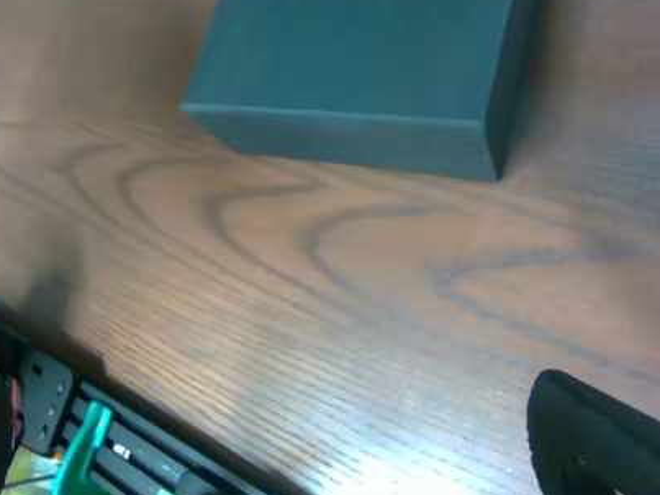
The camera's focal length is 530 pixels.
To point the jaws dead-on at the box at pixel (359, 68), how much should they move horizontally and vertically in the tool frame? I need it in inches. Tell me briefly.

Move the gripper 2.2 inches right and 0.9 inches up.

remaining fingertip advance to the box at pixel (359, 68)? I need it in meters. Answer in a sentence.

Along the tool axis, the box at pixel (359, 68) sits beyond the tool tip by 0.246 meters.

